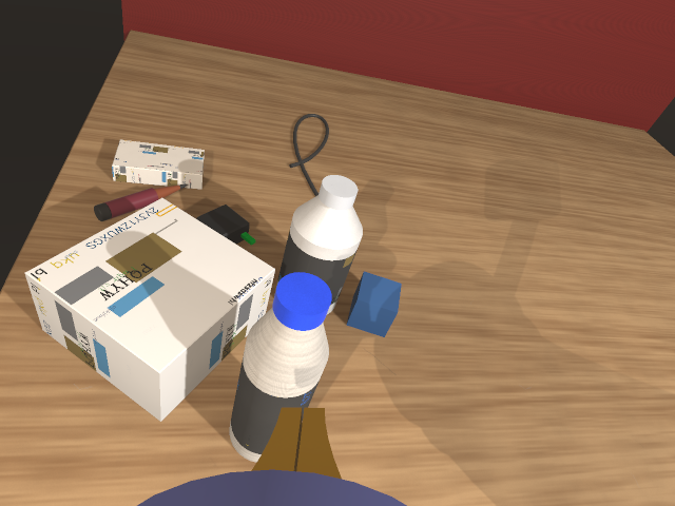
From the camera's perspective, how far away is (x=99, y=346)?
317 millimetres

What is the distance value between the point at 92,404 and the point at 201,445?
0.085m

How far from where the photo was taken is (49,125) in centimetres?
178.8

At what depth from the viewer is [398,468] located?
354 mm

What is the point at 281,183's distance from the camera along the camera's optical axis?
57.9 cm

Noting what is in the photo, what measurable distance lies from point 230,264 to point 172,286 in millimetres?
49

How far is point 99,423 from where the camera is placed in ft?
1.061

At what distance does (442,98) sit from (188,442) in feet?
2.655

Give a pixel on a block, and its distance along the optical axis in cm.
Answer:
[374, 304], 41.8 cm

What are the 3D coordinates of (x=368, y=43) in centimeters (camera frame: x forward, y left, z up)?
(86.2, -5.9, 39.6)

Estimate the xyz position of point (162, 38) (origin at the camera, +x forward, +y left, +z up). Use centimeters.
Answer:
(79.7, 30.6, 37.6)

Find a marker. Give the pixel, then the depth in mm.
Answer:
(133, 201), 469 mm

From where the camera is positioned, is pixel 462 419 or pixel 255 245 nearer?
pixel 462 419

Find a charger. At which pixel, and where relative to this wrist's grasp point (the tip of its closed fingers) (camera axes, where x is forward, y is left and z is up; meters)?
(228, 224), offset (0.322, 0.101, 0.084)

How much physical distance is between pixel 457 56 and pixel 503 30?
9.6cm

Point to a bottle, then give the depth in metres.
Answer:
(281, 362), 0.251 metres

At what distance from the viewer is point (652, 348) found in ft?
1.740

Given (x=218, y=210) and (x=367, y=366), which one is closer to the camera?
(x=367, y=366)

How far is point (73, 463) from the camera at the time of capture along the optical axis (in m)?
0.302

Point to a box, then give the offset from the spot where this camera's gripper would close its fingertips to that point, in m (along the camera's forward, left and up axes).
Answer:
(152, 303), offset (0.179, 0.121, 0.018)

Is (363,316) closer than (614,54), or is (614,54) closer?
(363,316)

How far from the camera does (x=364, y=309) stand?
0.423 meters
